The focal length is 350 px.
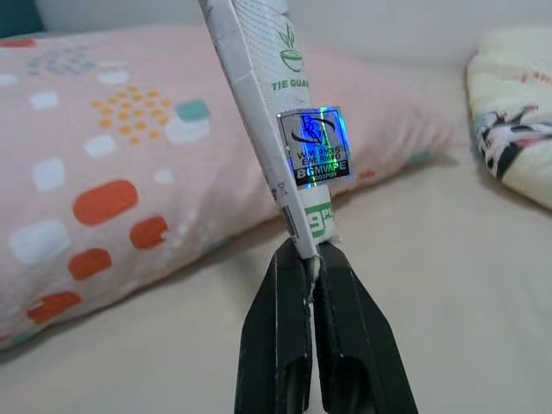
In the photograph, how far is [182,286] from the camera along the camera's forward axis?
0.257m

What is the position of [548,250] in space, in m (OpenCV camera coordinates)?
(0.226, 0.040, 0.288)

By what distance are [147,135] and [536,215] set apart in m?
0.348

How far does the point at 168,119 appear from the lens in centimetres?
25.9

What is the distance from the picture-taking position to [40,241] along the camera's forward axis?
7.95 inches

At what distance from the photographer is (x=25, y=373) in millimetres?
207

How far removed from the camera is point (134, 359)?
0.699 ft

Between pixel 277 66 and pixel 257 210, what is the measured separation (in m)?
0.180

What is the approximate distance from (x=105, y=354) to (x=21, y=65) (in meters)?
0.228

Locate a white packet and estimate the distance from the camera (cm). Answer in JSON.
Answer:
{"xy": [272, 111], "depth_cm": 9.4}

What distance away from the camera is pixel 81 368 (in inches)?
8.22

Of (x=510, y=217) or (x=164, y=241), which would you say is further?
(x=510, y=217)

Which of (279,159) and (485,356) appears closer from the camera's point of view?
(279,159)

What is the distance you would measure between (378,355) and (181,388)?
0.555ft

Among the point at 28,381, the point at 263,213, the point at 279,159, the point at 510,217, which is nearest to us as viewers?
the point at 279,159

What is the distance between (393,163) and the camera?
351 millimetres

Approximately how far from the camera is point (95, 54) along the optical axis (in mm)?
307

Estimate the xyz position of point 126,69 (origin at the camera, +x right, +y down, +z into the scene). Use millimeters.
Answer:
(-123, -111, 291)
